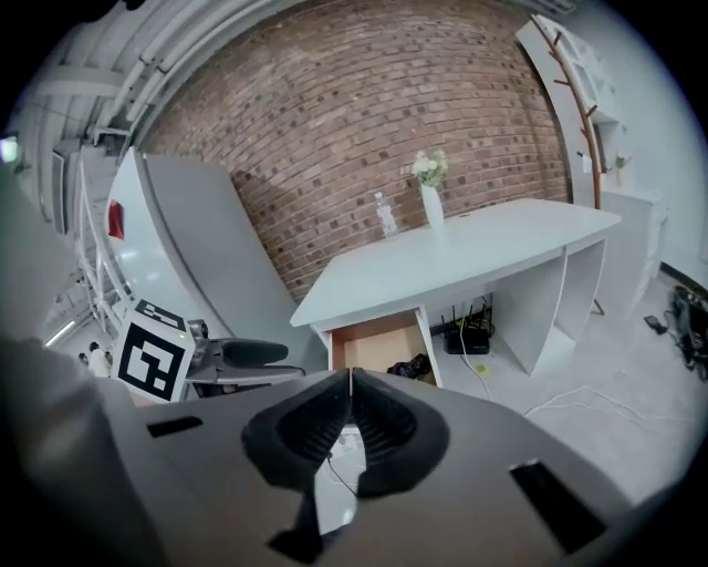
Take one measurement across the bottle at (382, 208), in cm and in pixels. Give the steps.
Real size ≈ 20.4 cm
Opposite edges: (377, 192), (392, 236)
Size in pixels = sqrt((392 - 377)^2 + (236 - 192)^2) = 46 px
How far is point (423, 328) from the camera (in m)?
0.426
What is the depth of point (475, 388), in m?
0.645
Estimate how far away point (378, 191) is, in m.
0.760
